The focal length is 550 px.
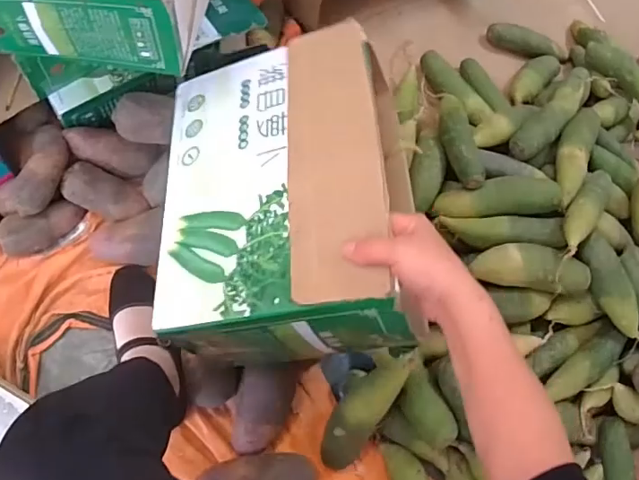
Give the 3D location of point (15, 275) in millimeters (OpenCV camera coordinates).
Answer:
(-463, 51, 750)

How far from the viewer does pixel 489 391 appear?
1.324 feet

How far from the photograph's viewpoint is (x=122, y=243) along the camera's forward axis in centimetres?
76.4

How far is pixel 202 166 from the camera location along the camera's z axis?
0.62 m

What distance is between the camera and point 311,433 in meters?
0.77

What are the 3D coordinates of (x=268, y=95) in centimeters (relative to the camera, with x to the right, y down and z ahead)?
(-5.4, -16.8, 62.6)

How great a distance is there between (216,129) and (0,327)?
1.491 ft

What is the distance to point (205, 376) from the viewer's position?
0.70 meters

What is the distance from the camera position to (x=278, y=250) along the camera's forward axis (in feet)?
1.72

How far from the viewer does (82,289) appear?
30.31 inches

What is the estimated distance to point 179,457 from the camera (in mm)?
718

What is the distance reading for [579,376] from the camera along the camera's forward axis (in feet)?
2.47

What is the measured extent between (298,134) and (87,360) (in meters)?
0.47

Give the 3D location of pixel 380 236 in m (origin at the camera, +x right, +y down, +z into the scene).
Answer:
(0.054, -0.004, 0.486)
